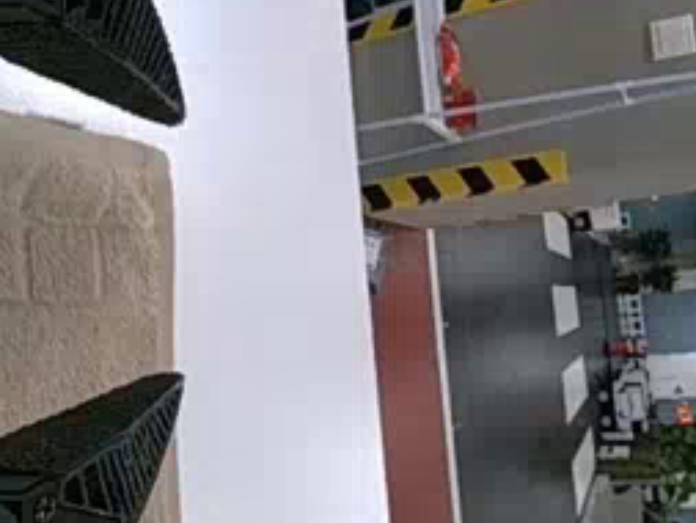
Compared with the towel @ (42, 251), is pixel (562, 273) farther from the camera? yes
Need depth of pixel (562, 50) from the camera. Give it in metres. 1.859
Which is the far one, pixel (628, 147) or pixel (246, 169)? pixel (628, 147)
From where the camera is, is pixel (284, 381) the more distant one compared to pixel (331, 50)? no
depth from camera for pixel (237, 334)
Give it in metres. 0.340
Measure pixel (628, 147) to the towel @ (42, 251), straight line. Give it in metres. 1.851
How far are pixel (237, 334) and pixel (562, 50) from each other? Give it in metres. 1.847
